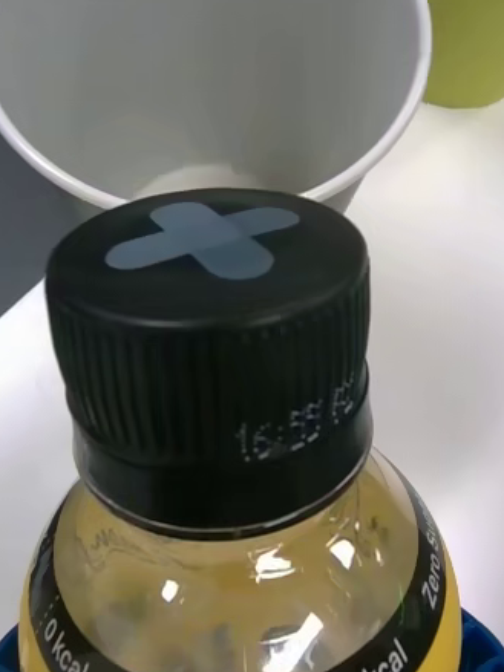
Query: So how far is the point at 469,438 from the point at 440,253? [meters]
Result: Around 0.157 m, point to point.
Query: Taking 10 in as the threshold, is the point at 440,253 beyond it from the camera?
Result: Yes
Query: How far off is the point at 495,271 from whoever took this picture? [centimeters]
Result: About 50.6 cm.
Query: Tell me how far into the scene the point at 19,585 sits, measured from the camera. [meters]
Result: Estimated at 0.403 m.
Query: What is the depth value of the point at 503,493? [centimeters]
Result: 44.3 cm or so.
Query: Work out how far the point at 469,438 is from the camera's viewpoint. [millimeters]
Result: Approximately 456 mm.
